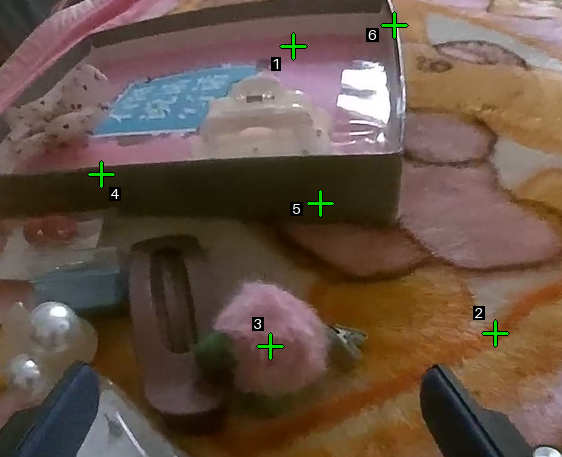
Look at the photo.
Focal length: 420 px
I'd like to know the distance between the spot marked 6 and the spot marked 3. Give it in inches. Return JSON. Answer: {"value_in": 9.1}
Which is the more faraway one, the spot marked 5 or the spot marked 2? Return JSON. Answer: {"value": "spot marked 5"}
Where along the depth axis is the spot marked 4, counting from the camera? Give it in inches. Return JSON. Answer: {"value_in": 7.6}
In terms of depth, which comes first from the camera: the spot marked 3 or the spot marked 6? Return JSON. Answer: {"value": "spot marked 3"}
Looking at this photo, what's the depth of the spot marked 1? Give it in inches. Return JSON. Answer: {"value_in": 13.0}
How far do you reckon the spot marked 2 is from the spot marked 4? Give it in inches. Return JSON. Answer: {"value_in": 7.6}
